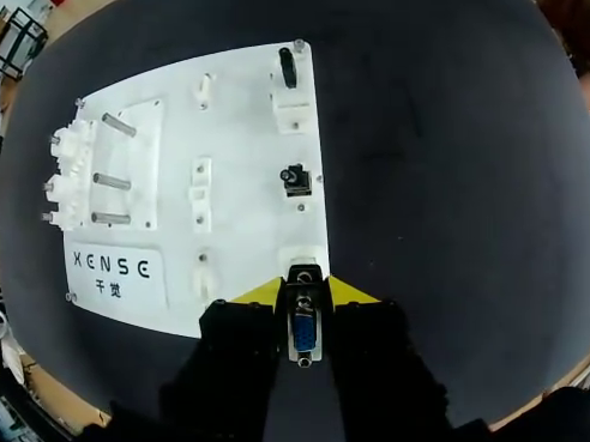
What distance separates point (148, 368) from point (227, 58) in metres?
0.318

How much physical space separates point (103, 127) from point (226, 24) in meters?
0.174

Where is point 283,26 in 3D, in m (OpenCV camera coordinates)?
(-0.016, -0.190, 0.197)

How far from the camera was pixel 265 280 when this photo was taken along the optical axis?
18.5 centimetres

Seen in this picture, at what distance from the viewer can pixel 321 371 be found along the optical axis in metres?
0.186

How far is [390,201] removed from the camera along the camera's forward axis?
186 millimetres

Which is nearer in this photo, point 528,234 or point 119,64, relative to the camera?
point 528,234

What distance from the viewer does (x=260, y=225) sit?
186 mm

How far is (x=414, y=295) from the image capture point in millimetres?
182

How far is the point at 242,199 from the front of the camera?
0.615 ft

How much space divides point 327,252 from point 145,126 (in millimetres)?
193

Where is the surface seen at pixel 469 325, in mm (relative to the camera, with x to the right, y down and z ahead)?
(153, 101, 176)

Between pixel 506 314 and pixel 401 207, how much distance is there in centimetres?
16.4

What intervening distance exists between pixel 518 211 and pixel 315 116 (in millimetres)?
212

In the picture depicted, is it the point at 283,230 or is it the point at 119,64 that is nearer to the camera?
the point at 283,230

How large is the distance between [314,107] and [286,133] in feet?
0.098

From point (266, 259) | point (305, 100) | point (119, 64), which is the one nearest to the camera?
point (305, 100)

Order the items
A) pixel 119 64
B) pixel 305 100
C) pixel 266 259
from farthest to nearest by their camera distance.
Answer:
pixel 119 64
pixel 266 259
pixel 305 100

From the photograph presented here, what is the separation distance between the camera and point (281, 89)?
166mm

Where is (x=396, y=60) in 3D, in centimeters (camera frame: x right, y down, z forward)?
(9.3, -14.7, 18.7)

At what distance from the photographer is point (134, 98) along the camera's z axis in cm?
20.1

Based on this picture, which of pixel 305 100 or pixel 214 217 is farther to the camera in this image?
pixel 214 217

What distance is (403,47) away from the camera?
0.610 feet
